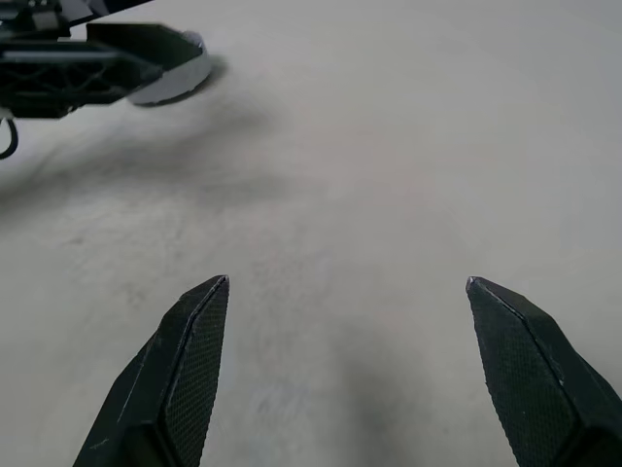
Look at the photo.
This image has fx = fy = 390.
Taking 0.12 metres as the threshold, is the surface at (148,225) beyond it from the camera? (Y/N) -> Y
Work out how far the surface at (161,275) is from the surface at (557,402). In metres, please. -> 0.200 metres
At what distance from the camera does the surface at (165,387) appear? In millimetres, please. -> 65 millimetres
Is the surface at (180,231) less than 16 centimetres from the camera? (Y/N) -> N
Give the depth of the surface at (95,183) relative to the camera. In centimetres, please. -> 28.2 centimetres
